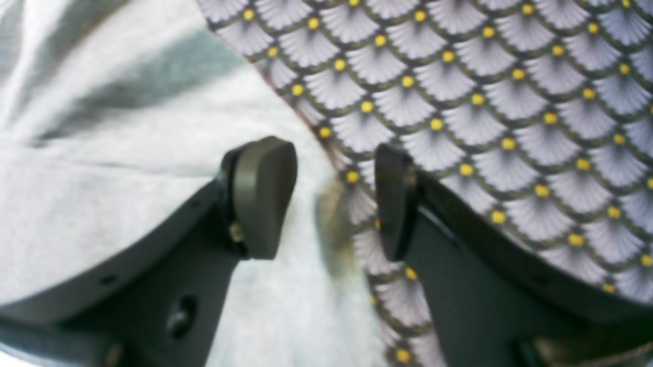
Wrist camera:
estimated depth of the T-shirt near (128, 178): 0.151 m
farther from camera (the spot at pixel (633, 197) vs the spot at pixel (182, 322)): the spot at pixel (633, 197)
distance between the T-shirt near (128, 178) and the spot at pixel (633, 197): 0.270 m
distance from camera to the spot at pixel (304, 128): 0.154 m
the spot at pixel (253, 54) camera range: 0.160 m
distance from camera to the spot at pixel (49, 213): 0.149 m
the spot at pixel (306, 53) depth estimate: 0.160 m
